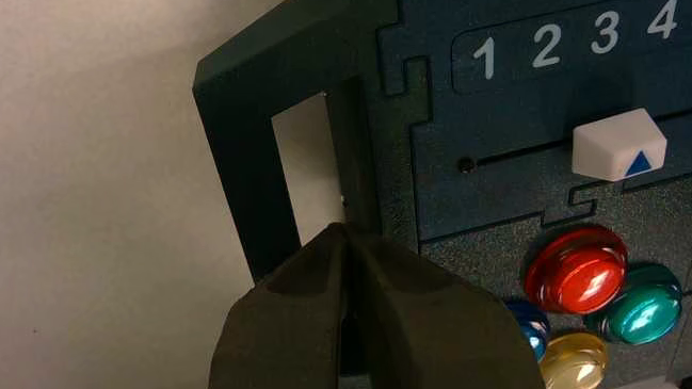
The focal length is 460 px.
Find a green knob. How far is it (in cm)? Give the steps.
Location: (640, 315)
Edge pixels: (613, 340), (673, 275)
Apparent span = √((673 − 613)² + (340 − 275)²) = 88 px
True span ≈ 2.9 cm
Depth = focal length × true span / apparent span = 460 × 2.9 / 88 = 15.2 cm
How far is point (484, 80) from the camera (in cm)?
11.2
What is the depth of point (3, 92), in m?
0.18
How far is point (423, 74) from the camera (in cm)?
10.8
